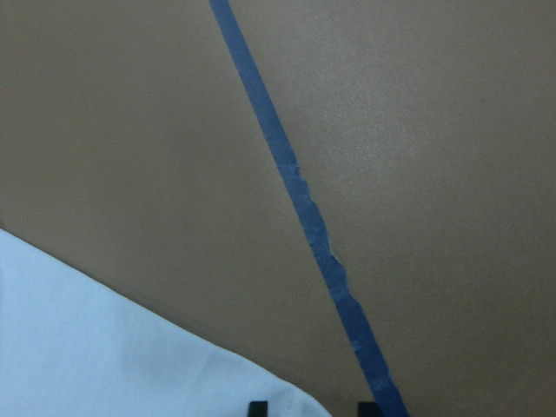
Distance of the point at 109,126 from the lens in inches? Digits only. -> 9.1
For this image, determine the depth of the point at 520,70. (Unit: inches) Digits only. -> 6.9
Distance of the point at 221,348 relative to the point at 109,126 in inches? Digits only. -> 5.5
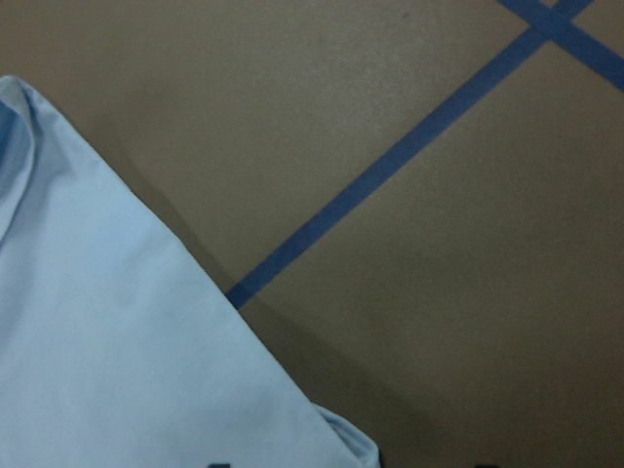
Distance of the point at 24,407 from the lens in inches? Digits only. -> 9.1
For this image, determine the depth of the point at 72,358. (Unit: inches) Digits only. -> 9.0
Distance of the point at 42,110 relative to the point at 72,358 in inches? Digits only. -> 5.8
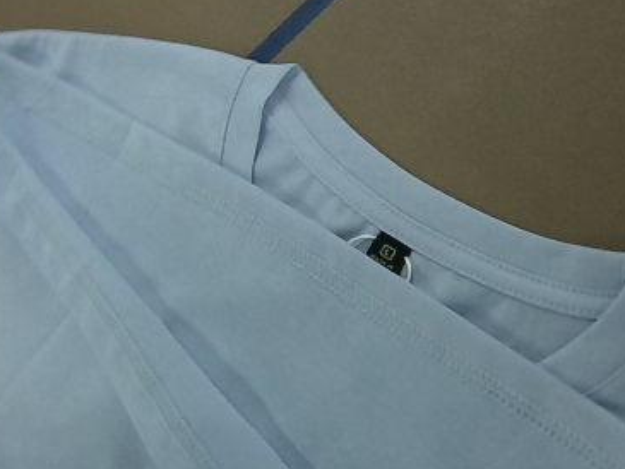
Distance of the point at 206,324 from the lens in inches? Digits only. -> 13.0
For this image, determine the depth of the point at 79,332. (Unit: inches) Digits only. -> 14.0
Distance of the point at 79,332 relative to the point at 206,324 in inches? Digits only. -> 2.5
